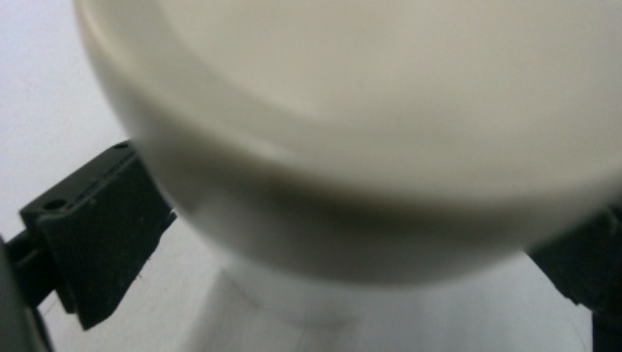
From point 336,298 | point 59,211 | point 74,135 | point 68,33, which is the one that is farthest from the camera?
point 68,33

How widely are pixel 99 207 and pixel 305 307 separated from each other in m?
0.073

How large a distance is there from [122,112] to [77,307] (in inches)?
5.11

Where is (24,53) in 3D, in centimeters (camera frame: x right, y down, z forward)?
(-16.6, -7.1, 18.3)

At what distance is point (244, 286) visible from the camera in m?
0.124

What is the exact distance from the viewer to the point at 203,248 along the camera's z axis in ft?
0.420

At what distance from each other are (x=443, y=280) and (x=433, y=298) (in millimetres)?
12

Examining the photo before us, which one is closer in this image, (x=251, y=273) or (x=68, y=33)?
(x=251, y=273)

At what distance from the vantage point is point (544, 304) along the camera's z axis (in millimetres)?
134

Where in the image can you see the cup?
(352, 147)

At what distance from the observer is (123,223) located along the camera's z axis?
6.7 centimetres

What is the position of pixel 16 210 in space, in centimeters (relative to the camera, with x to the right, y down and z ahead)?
(-12.9, 1.5, 13.9)

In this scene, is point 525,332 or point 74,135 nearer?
point 525,332

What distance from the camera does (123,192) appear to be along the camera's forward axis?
67 mm

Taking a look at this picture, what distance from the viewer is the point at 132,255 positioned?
70mm

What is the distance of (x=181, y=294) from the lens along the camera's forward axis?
12.7cm

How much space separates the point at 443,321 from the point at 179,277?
0.109 meters

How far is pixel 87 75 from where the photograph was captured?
7.05 inches
